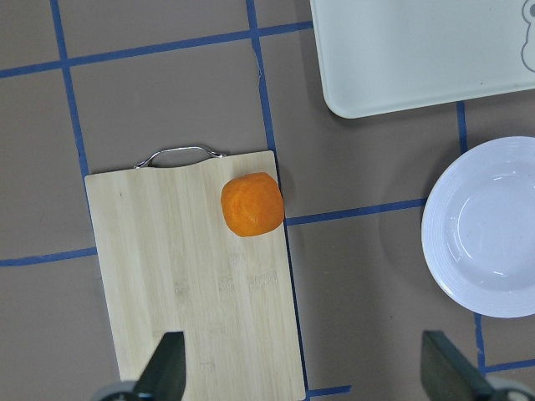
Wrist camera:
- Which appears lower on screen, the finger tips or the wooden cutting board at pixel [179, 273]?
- The finger tips.
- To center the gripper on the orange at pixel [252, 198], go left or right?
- Left.
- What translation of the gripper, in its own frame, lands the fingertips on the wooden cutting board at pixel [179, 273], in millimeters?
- Left: 131 mm, down: 72 mm and forward: 330 mm.
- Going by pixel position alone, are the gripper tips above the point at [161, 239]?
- No.
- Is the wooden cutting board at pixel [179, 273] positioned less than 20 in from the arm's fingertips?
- Yes.
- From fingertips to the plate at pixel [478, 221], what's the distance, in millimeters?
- 417 mm.
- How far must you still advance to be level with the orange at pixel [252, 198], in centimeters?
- 26.1 cm.
